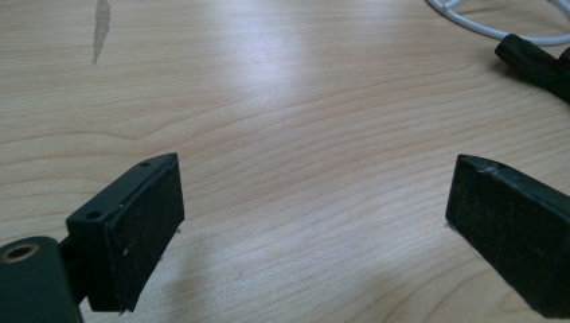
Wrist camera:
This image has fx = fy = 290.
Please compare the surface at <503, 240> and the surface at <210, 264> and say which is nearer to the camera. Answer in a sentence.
Of the two, the surface at <503, 240> and the surface at <210, 264>, the one nearest the camera is the surface at <503, 240>.
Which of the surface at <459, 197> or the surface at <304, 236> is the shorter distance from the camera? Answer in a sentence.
In the comparison between the surface at <459, 197> and the surface at <304, 236>, the closer to the camera is the surface at <459, 197>.
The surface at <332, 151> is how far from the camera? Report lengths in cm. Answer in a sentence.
In this image, the depth of the surface at <332, 151> is roughly 14.4 cm.
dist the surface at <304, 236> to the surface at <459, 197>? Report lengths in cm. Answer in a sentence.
In the real scene, the surface at <304, 236> and the surface at <459, 197> are separated by 5.7 cm, point to point.
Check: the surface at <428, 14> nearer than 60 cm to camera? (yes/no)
Yes
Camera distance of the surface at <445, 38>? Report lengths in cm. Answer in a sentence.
The camera is separated from the surface at <445, 38> by 22.0 cm.
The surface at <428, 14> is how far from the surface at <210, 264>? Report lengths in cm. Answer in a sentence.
Between the surface at <210, 264> and the surface at <428, 14>, the distance is 25.5 cm.
